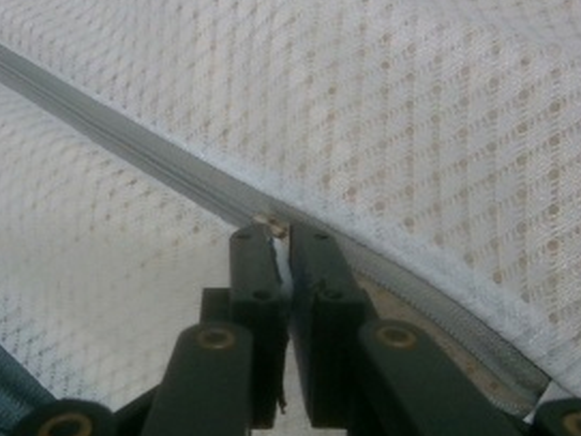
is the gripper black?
Yes, it's black.
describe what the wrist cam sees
A black two-fingered gripper is at the pull of a grey zipper running diagonally across white mesh fabric, with the zipper partly open on the lower right.
Could you tell me how far apart the spot at pixel (425, 209) and the zipper at (48, 95) really are (centimeters)?
Approximately 15.8 cm
What's the camera depth reading for the spot at pixel (121, 110) (centimeters)?
Approximately 17.6 cm
At what distance from the camera does the spot at pixel (515, 166) appear (centimeters)?
Approximately 11.8 cm
how far away is the zipper at (48, 95) from the camera in this shot
(Unit: centimeters)
Approximately 18.8 cm
